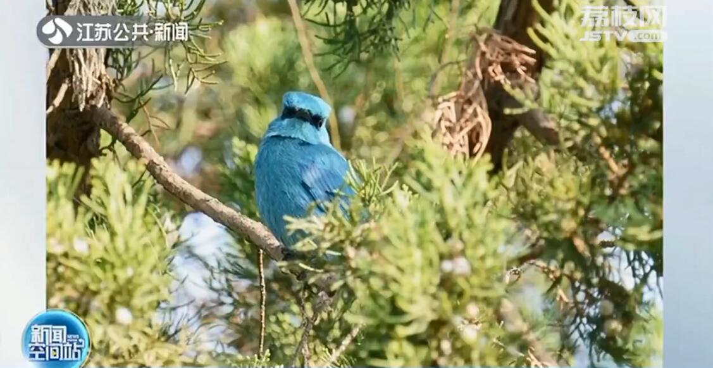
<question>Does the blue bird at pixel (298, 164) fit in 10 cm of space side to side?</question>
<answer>Yes.</answer>
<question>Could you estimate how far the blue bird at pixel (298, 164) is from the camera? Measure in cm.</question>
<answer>73.1 cm.</answer>
